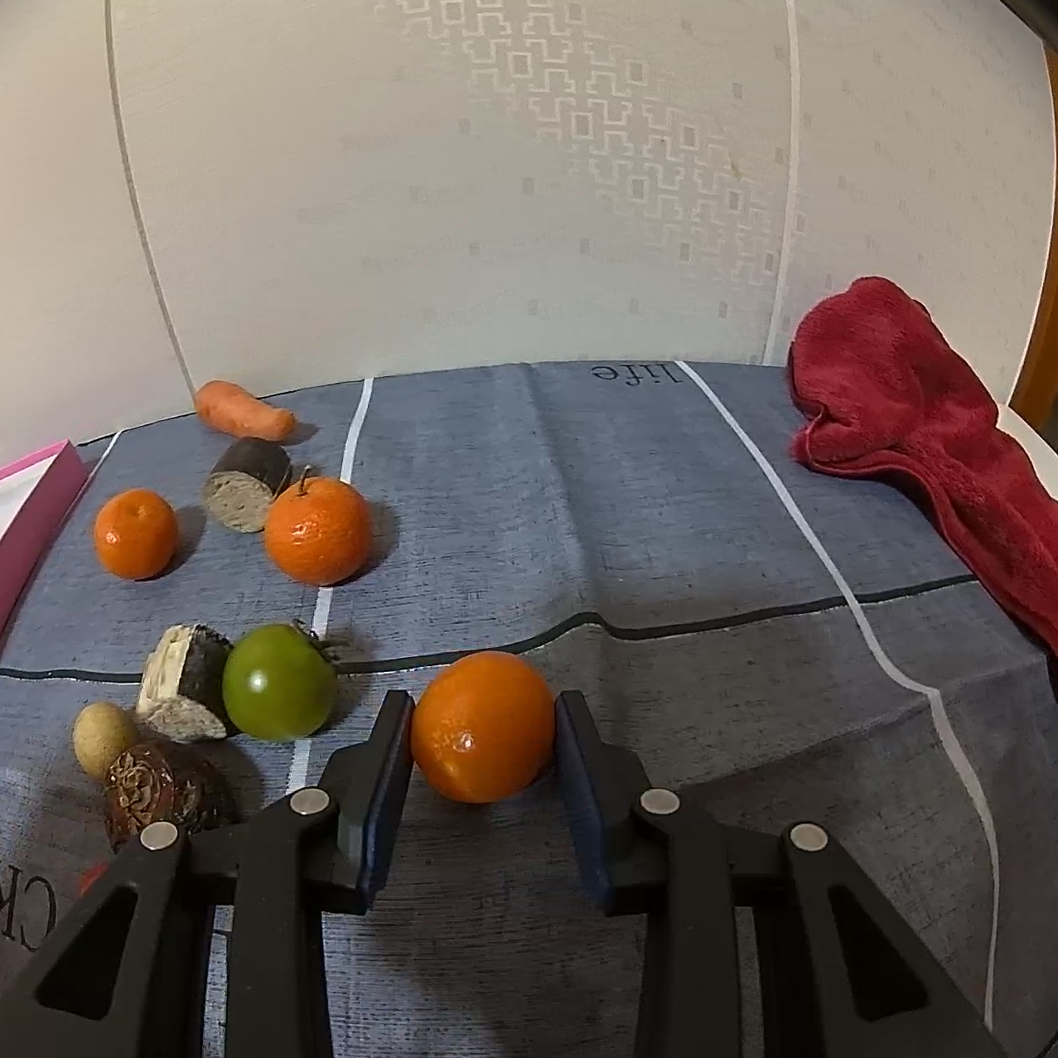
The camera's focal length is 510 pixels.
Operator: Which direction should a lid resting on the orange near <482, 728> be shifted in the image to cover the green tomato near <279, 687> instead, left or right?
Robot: left
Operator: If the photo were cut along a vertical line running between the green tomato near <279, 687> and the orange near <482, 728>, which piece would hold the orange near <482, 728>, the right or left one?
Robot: right
